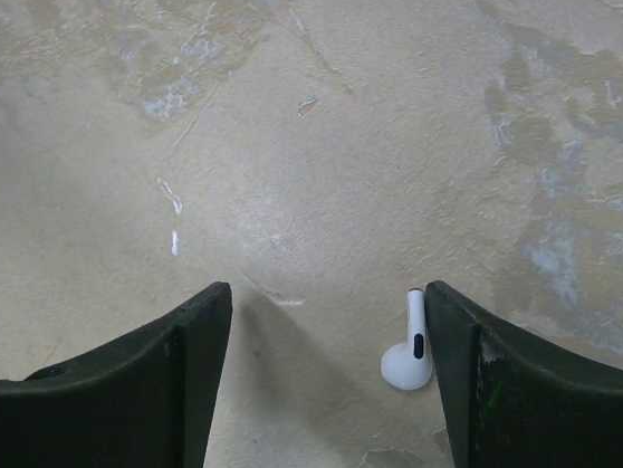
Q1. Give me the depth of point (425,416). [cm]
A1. ~14.7 cm.

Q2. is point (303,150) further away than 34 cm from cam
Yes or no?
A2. No.

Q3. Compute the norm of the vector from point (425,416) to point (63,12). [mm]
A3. ~223 mm.

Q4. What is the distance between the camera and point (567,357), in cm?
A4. ~8.0 cm.

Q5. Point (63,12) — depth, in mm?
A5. ~197 mm.

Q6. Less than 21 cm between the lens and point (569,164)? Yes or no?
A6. Yes.

